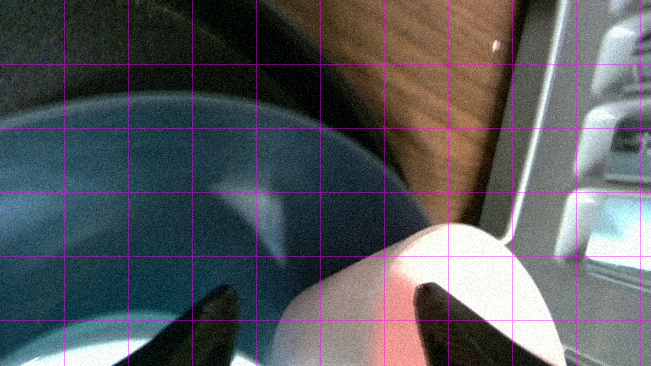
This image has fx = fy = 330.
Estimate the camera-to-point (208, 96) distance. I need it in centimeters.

approximately 12.9 centimeters

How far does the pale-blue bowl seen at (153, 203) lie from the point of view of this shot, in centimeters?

approximately 13.0 centimeters

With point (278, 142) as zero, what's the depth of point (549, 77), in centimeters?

approximately 2.7 centimeters

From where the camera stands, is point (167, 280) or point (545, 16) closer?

point (167, 280)

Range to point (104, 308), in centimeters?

approximately 12.6 centimeters

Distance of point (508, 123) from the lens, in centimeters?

approximately 19.9 centimeters

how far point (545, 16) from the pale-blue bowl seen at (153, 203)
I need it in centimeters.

approximately 22.7 centimeters

